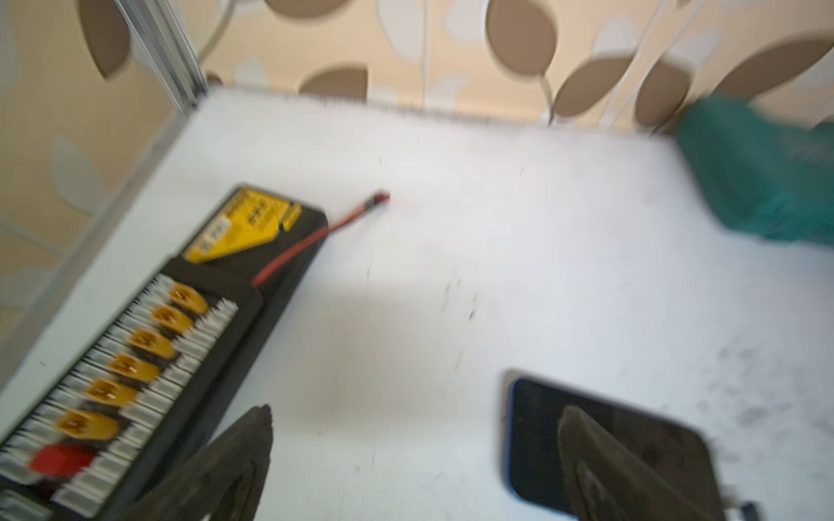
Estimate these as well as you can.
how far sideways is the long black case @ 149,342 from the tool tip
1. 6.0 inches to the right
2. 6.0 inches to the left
2. 6.0 inches to the left
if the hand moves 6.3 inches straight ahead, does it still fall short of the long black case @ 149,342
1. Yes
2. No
2. No
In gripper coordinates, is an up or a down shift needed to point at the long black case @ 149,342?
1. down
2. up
1. down
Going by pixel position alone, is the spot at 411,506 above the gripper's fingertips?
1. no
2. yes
1. no
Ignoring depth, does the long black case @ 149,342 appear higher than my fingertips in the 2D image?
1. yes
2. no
1. yes
